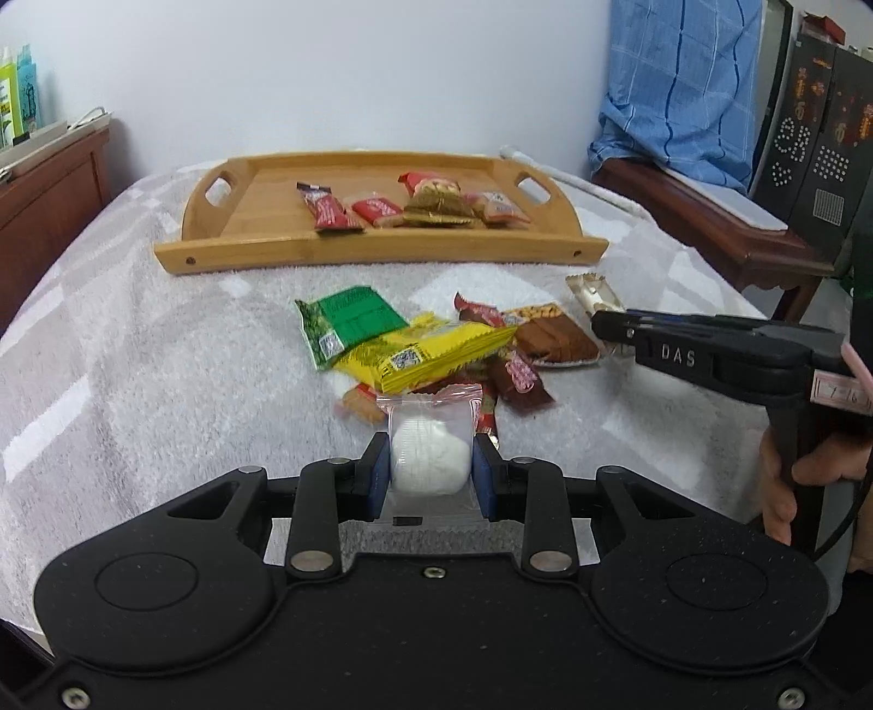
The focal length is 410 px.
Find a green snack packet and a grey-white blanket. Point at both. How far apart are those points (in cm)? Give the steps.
Green snack packet: pixel (350, 317), depth ≈ 23.8 cm
Grey-white blanket: pixel (141, 380), depth ≈ 20.3 cm
Gap across the image ≈ 13.7 cm
Depth gap = 23.8 - 20.3 = 3.5 cm
Straight-line distance = √(gap across the image² + depth gap²) = √(13.7² + 3.5²) = 14.1 cm
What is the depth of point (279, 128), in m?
0.612
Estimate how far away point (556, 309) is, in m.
0.283
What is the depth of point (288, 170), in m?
0.448
